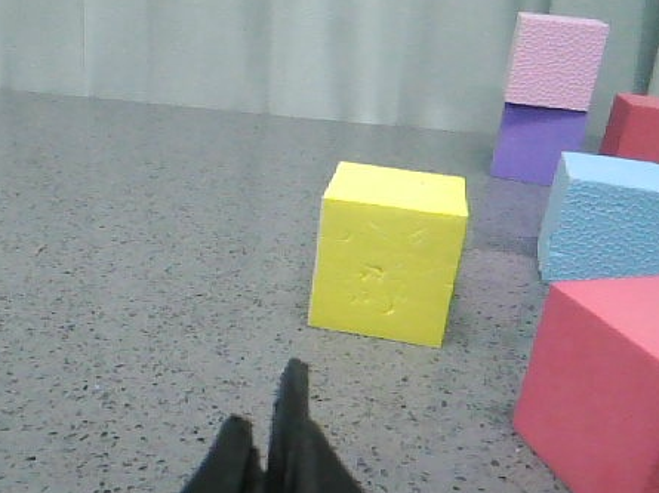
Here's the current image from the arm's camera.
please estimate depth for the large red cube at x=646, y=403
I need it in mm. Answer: The camera is separated from the large red cube at x=646, y=403 by 207 mm.
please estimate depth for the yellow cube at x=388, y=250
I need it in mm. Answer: The camera is separated from the yellow cube at x=388, y=250 by 305 mm.
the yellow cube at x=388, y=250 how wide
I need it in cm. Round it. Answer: The width across the yellow cube at x=388, y=250 works out to 6 cm.
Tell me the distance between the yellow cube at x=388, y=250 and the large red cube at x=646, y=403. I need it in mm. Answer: The distance from the yellow cube at x=388, y=250 to the large red cube at x=646, y=403 is 125 mm.
